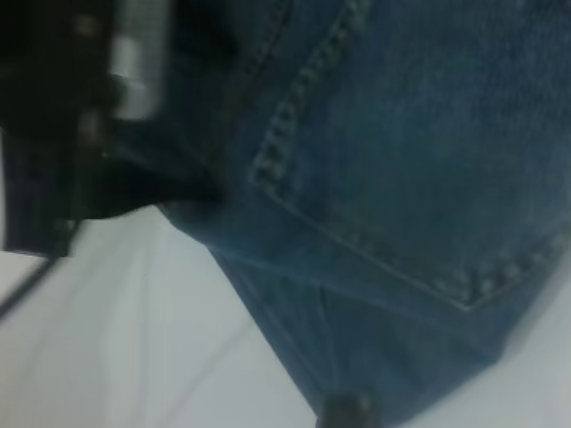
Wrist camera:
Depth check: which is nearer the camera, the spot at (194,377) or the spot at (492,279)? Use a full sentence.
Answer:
Between the spot at (492,279) and the spot at (194,377), the nearer to the camera turns out to be the spot at (492,279).
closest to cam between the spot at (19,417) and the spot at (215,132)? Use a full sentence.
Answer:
In this photo, of the spot at (19,417) and the spot at (215,132), the one closer to the camera is the spot at (215,132).
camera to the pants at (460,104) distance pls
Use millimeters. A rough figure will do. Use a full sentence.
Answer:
From where the picture was taken, the pants at (460,104) are about 360mm away.
